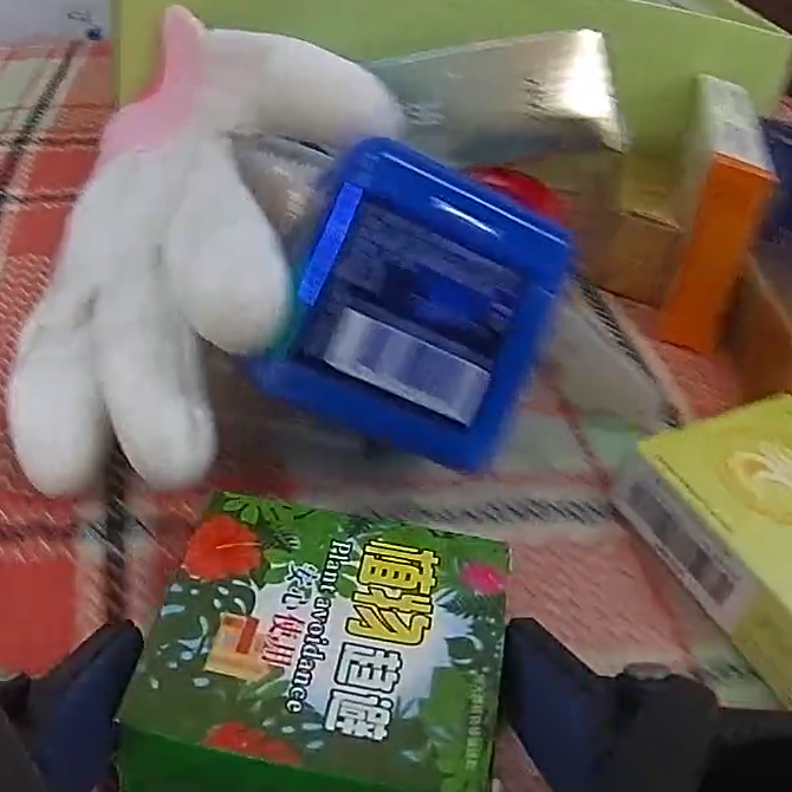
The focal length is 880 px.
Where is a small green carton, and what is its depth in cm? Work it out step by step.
Location: (318, 669)
Edges: (148, 640), (497, 706)
Size in the image = √((497 − 148)² + (706 − 640)²) = 355 px
Real size ≈ 5.6 cm
Depth = focal length × real size ÷ size in the image = 880 × 5.6 ÷ 355 = 13.9 cm
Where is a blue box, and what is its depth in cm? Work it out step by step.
Location: (429, 285)
Edges: (363, 433), (470, 178)
Size in the image = √((470 − 363)² + (433 − 178)²) = 277 px
Real size ≈ 5.7 cm
Depth = focal length × real size ÷ size in the image = 880 × 5.7 ÷ 277 = 18.1 cm
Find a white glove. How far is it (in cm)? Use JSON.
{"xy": [206, 242], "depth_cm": 17.8}
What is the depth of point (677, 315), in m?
0.265
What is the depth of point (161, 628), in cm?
13.8
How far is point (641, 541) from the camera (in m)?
0.201
